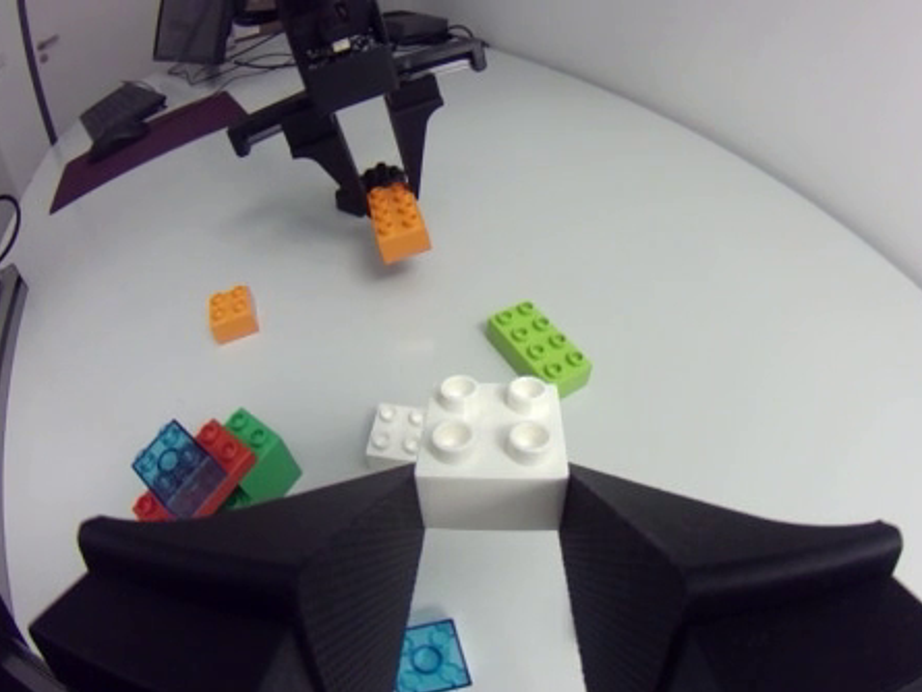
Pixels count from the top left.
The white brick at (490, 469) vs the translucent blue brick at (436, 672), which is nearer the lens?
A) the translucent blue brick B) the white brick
B)
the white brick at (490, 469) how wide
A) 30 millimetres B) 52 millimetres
A)
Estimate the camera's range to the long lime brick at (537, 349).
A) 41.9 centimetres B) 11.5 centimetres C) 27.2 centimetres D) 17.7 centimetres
C)
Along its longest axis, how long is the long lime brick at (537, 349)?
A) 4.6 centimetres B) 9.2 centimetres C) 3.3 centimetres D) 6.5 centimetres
D)
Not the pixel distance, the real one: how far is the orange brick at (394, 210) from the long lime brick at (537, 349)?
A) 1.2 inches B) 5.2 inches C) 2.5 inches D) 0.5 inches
B)
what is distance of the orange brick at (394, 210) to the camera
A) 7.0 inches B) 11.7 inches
B)
